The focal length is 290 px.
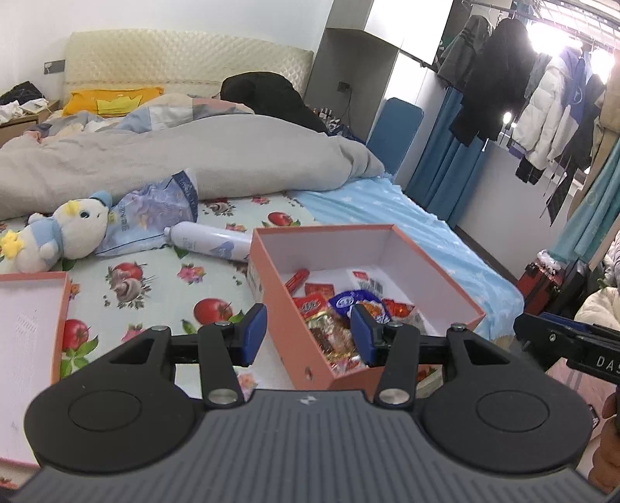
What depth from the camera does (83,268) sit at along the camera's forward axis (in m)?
0.442

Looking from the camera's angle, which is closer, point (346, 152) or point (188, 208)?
point (188, 208)

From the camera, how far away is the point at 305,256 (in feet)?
1.968

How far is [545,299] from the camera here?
1.360 m

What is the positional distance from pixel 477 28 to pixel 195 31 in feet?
5.851

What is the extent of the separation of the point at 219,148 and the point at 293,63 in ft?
4.919

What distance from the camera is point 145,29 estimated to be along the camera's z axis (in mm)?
1256

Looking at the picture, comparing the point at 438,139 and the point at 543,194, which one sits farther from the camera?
the point at 438,139

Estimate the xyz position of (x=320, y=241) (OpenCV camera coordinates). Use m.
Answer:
(0.022, -0.003, 0.592)

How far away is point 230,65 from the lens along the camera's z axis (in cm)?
170.3

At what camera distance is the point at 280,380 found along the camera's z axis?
398 millimetres

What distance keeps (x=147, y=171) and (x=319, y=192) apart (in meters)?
0.570

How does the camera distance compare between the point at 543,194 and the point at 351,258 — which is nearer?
the point at 351,258

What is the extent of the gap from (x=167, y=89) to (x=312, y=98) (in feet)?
3.774

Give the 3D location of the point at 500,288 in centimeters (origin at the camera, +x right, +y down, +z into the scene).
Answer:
(61.6, 14.7, 78.8)

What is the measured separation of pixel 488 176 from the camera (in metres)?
2.162

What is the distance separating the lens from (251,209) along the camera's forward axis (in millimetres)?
780

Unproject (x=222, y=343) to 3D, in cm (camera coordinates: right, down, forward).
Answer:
(-2.8, 3.2, 8.7)

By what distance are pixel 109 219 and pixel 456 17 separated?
268.9 centimetres

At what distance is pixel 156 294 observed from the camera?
0.465m

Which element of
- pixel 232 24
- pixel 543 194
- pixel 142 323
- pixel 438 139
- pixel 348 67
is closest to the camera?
pixel 142 323

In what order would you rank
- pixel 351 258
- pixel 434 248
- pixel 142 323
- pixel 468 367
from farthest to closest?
1. pixel 434 248
2. pixel 351 258
3. pixel 142 323
4. pixel 468 367

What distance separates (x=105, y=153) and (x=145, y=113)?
0.332 meters
